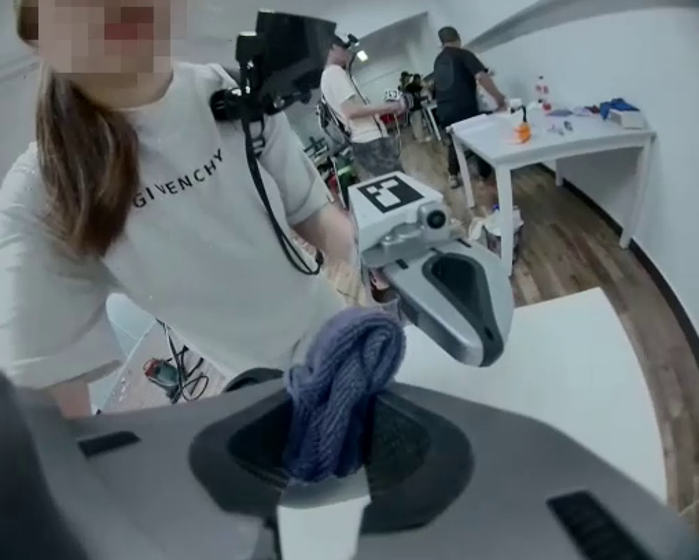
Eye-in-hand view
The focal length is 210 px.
Operator: Distance of the bunched cloth @ column 341, row 385 relative to the point at column 360, row 402?
Robot: I'd say 0.014 metres.
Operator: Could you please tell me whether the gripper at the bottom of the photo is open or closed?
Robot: Closed on an item
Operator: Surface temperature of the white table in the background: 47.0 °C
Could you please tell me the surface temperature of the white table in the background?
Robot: 47.0 °C
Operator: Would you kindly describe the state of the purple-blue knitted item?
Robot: Bunched up and folded over
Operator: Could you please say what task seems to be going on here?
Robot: Someone seems to be using hand-held grippers to pick up and handle a knitted purple-blue item.
